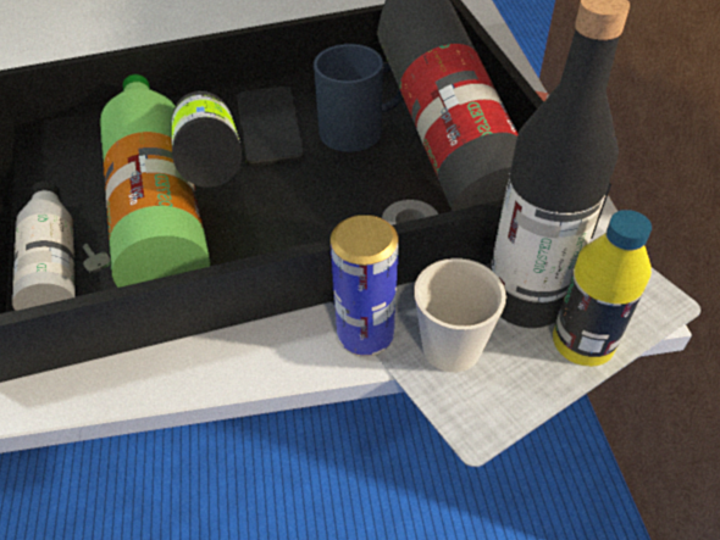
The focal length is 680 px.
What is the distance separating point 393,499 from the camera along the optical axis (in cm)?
144.4

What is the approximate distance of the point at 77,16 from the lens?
1037mm

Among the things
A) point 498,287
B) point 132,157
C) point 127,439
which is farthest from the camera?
point 127,439

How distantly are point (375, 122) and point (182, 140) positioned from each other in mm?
265

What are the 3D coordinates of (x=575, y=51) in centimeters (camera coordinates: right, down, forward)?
(14.4, -14.6, 45.7)

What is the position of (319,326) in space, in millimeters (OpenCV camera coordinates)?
(-39, 53, 649)

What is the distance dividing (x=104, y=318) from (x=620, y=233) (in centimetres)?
42.7

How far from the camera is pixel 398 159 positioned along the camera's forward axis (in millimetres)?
797

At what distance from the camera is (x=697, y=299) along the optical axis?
1.107 m

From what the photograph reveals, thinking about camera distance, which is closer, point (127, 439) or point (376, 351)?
point (376, 351)

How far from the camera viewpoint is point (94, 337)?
1.975ft

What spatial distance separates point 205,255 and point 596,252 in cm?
34.3

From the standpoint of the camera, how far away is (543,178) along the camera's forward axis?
50.9 centimetres

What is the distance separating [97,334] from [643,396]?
1083mm

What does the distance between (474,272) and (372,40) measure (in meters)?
0.453

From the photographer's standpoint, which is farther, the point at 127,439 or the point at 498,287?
the point at 127,439

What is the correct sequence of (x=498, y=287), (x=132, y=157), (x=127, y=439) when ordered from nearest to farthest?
1. (x=498, y=287)
2. (x=132, y=157)
3. (x=127, y=439)

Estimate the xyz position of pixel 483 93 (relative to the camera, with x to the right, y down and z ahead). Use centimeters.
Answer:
(12.1, -17.3, 66.9)

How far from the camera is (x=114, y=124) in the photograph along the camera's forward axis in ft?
2.350

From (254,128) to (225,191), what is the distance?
10.6 centimetres

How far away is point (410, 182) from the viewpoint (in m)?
0.771

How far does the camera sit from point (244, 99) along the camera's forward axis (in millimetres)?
866
